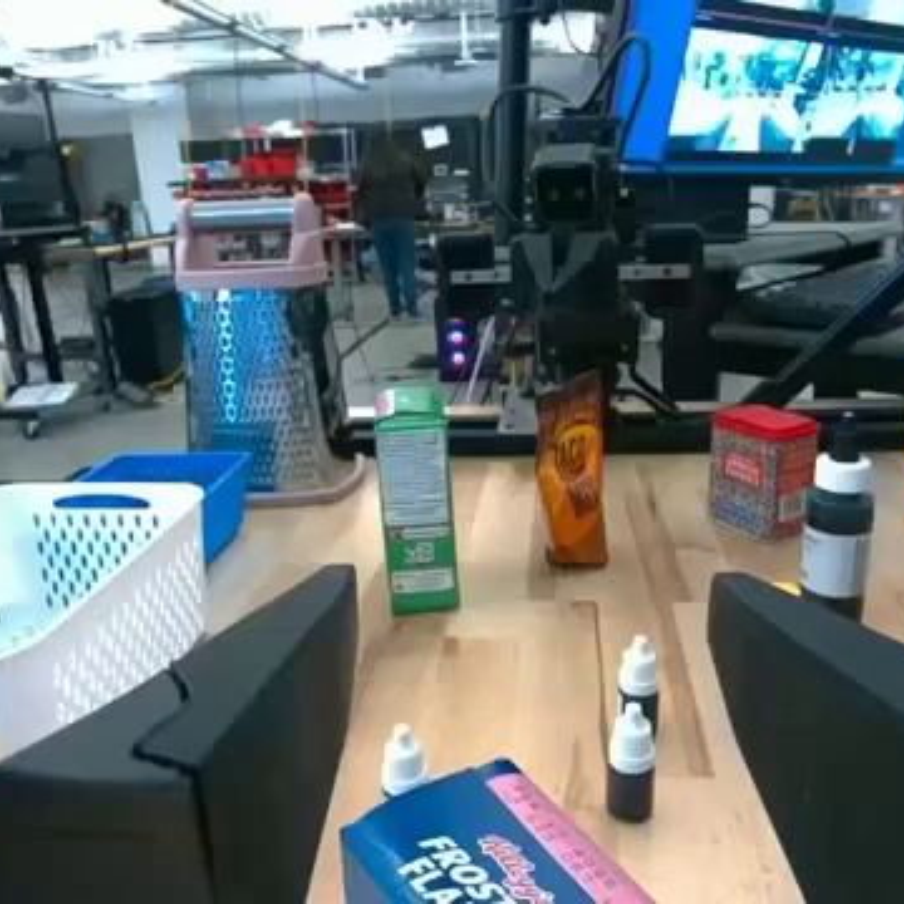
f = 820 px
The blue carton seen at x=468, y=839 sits 0.076 m from the gripper's fingertips.
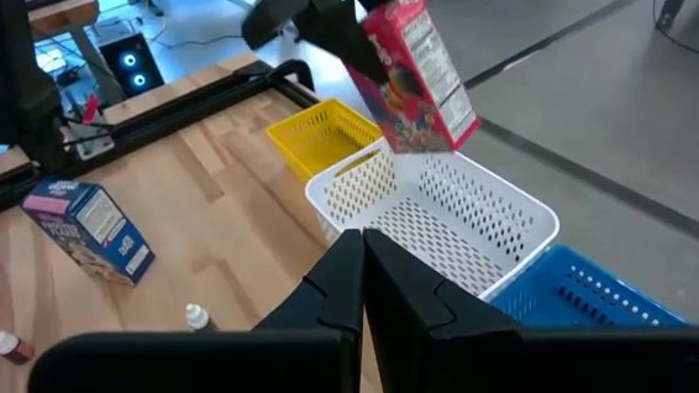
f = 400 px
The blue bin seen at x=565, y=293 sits 0.324 m from the gripper's fingertips.
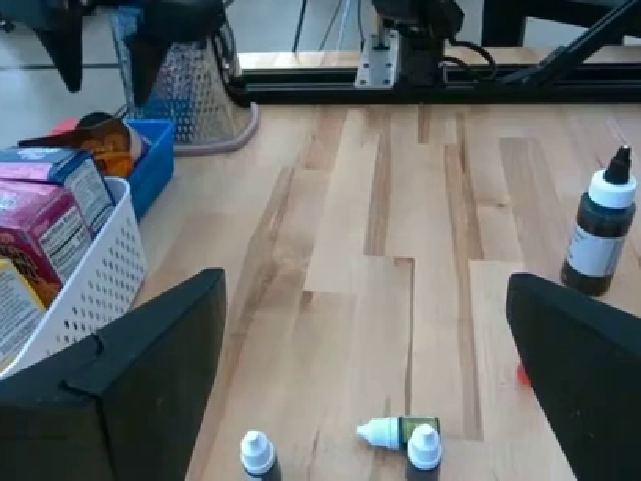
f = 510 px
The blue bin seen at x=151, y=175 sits 0.440 m from the gripper's fingertips.
